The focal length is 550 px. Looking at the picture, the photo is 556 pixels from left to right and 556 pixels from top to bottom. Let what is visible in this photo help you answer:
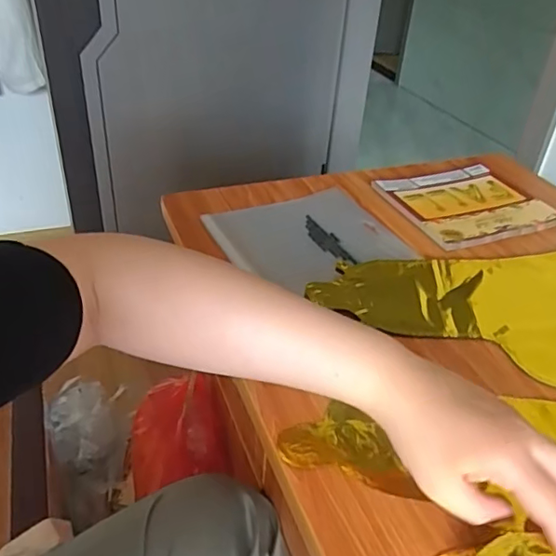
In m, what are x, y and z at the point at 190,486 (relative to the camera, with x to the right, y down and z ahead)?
(-0.086, 0.206, 0.545)

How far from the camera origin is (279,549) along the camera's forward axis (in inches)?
20.22

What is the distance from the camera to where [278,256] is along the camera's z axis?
64.5 centimetres

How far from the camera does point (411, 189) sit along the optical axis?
0.750 metres

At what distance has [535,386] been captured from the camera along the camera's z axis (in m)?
0.472

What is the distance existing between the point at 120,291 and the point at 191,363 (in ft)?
0.238

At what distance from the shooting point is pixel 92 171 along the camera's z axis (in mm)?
1945

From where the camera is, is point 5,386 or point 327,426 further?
point 327,426

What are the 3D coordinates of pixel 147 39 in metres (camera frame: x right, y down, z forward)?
(-0.369, -0.675, 1.540)

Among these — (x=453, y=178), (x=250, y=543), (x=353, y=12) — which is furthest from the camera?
(x=353, y=12)

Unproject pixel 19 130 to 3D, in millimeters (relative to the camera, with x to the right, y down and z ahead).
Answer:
(-787, -448, 1659)

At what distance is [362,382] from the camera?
0.354 meters

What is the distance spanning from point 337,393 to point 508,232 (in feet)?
1.365

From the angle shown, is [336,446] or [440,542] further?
[336,446]

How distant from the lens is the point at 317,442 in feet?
1.363

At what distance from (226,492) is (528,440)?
0.995 feet

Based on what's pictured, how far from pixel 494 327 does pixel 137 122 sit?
5.491 ft

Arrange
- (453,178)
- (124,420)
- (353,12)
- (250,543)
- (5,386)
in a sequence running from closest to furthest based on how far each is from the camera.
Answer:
(5,386)
(250,543)
(453,178)
(124,420)
(353,12)

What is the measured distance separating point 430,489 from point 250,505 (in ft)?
0.764

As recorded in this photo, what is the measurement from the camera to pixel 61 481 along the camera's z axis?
3.949 feet

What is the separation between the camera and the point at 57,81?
159.6cm

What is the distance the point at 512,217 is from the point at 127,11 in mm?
1175

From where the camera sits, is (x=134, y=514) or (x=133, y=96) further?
(x=133, y=96)
